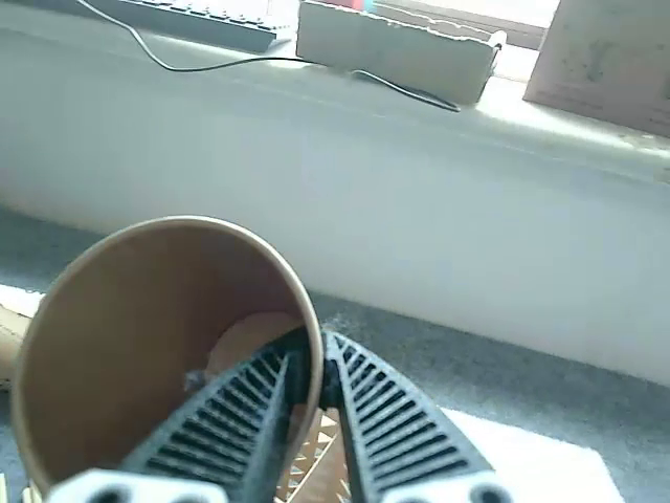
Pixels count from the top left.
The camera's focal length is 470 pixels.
Query: How far from the camera would you say the spot at pixel [310, 258] is (inches)? Digits only.
Result: 23.2
Query: Range to the spot at pixel [97, 362] (inches)? Digits only.
Result: 5.6
Query: Depth-wise, which is further back, the spot at pixel [254, 72] or the spot at pixel [71, 259]?
Result: spot at pixel [71, 259]
Query: Distance, the spot at pixel [97, 362] to the spot at pixel [210, 42] (inches)? Digits only.
Result: 16.1
Query: distance camera the spot at pixel [452, 157]
(Unit: inches) Digits only.
Result: 18.9
